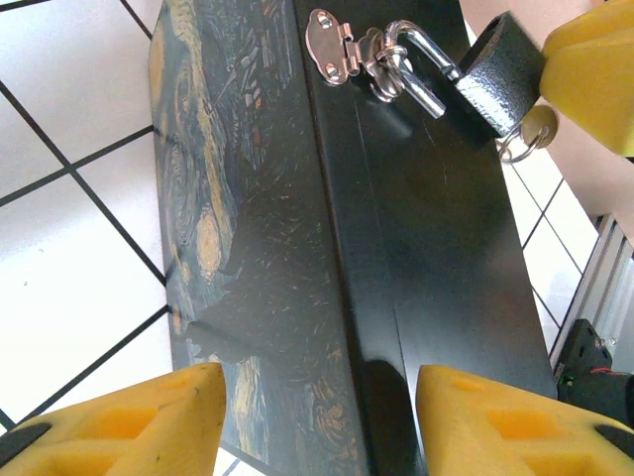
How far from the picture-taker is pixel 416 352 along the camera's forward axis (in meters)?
0.10

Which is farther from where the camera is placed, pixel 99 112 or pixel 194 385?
pixel 99 112

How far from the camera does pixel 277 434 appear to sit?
11.8 cm

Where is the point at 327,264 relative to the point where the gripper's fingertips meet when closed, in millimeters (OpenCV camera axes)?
(2, -28, 1)

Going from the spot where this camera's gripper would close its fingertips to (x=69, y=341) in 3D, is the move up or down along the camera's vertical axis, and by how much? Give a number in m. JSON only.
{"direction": "down", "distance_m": 0.021}

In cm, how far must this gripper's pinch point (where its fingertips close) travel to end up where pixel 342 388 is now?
0.6

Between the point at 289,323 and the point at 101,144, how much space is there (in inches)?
7.90

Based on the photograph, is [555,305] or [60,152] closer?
[60,152]

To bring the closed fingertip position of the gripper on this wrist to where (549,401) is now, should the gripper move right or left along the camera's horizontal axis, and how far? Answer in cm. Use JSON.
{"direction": "right", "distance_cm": 4.2}

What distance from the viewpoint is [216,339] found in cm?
16.2

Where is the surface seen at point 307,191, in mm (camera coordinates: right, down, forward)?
(-2, -12, 101)

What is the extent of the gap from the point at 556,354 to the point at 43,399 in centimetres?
47.3

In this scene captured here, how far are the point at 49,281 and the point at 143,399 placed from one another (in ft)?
0.59

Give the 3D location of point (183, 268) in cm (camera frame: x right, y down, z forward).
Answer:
(-6.8, 1.4, 20.2)

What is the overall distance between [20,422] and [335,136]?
0.697ft

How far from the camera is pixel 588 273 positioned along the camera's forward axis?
0.51 meters

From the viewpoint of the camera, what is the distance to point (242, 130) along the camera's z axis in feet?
0.43

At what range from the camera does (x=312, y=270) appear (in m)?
0.10

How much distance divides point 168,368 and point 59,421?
7.09 inches

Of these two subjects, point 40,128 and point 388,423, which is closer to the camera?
point 388,423

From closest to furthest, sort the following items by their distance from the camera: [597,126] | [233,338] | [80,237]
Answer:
1. [597,126]
2. [233,338]
3. [80,237]

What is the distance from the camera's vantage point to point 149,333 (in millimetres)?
231

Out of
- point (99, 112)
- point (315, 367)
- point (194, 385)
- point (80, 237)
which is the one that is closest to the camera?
point (194, 385)

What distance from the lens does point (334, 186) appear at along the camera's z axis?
0.10 meters

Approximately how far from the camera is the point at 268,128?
0.12 m

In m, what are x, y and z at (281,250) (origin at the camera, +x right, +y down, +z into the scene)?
(-0.010, 0.003, 0.112)

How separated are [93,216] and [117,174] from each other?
1.22 inches
